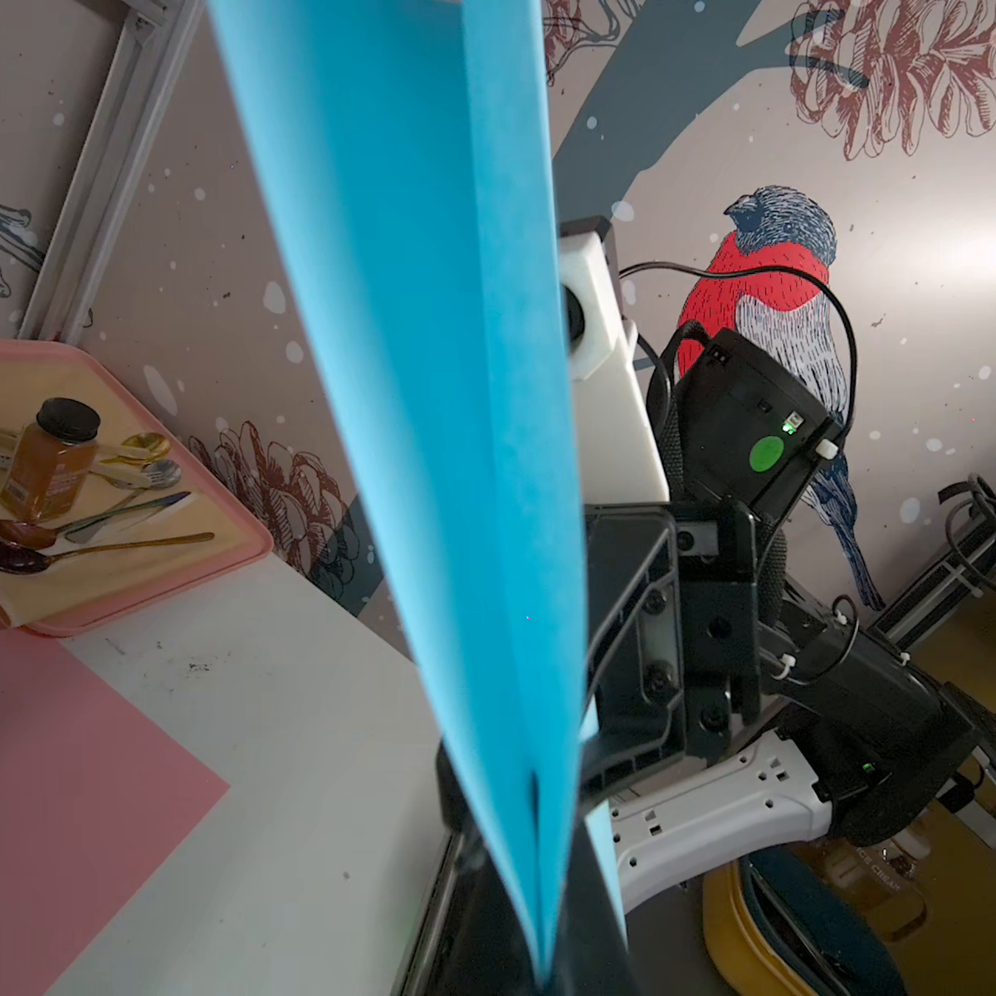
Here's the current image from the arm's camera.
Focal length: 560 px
1. Report the longest visible dimension of the jar located at (52, 458).
Options: 20.4cm | 11.3cm | 37.0cm | 6.2cm
11.3cm
